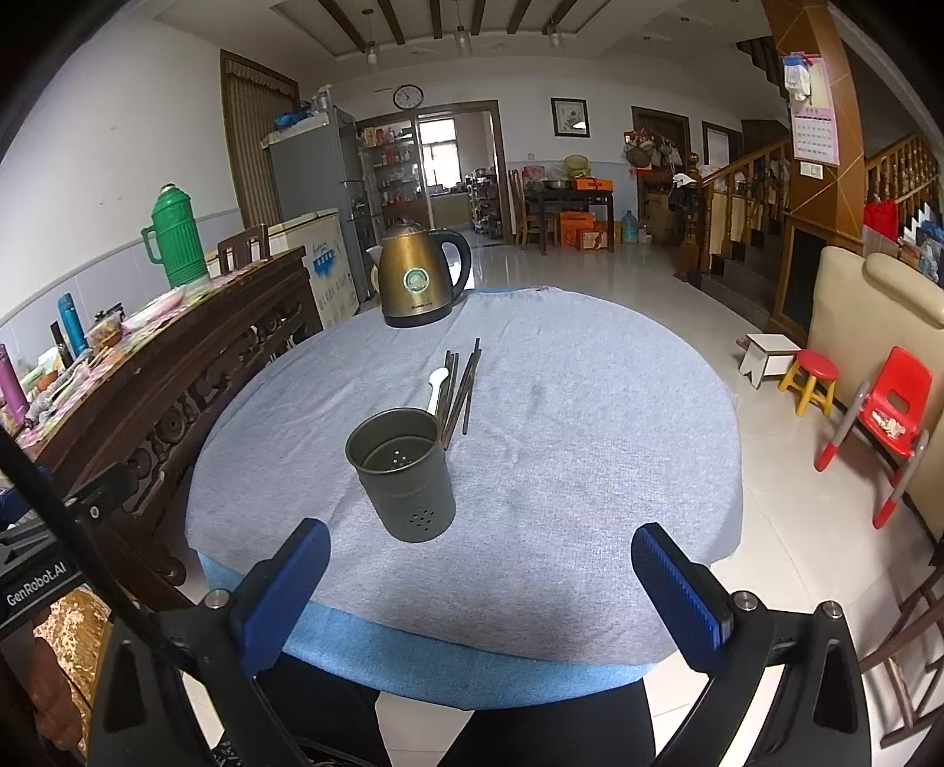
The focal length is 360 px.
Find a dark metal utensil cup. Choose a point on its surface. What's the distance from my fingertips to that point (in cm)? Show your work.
Where the fingertips would meet: pixel (480, 515), depth ~ 12.9 cm
Dark metal utensil cup: pixel (395, 451), depth ~ 30.8 cm
Ahead = object depth - fingertip depth = 30.8 - 12.9 = 17.9 cm
Right of the fingertips ~ -7.2 cm
Down from the fingertips ~ -0.5 cm
Straight-line distance = sqrt(ahead**2 + right**2 + down**2) = sqrt(17.9**2 + (-7.2)**2 + (-0.5)**2) = 19.3 cm
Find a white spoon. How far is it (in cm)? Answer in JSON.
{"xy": [441, 374], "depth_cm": 55.7}
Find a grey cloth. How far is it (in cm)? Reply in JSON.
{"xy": [601, 427], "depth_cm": 42.3}
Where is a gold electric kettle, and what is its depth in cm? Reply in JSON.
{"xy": [418, 291], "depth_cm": 70.5}
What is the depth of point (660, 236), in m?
3.817
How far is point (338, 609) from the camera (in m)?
0.266
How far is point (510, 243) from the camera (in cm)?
416.9
